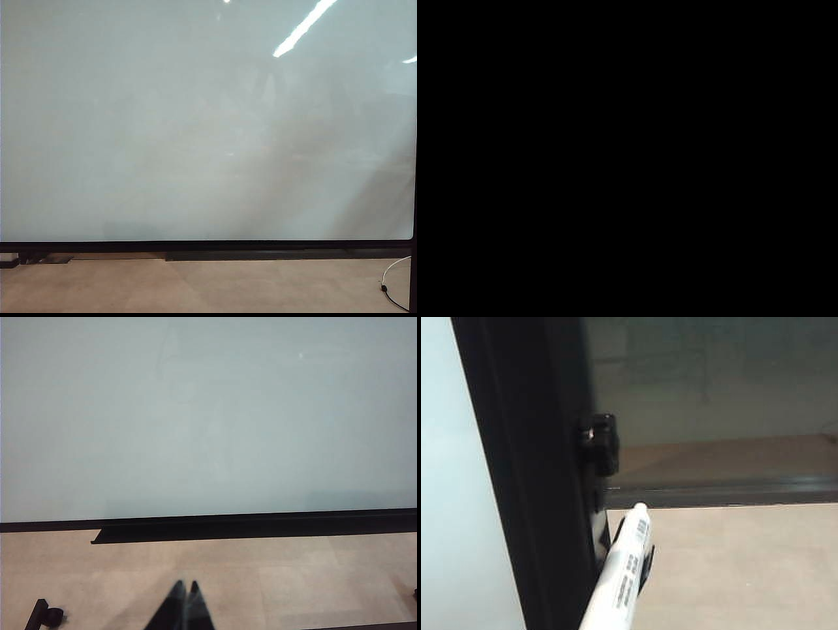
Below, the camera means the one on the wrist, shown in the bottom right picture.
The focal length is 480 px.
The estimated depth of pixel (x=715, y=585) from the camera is 1.53 m.
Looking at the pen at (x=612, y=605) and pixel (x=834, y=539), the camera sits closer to the pen at (x=612, y=605).
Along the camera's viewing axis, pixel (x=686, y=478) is 1.97 m out.
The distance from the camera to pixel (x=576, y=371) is 0.16 m.
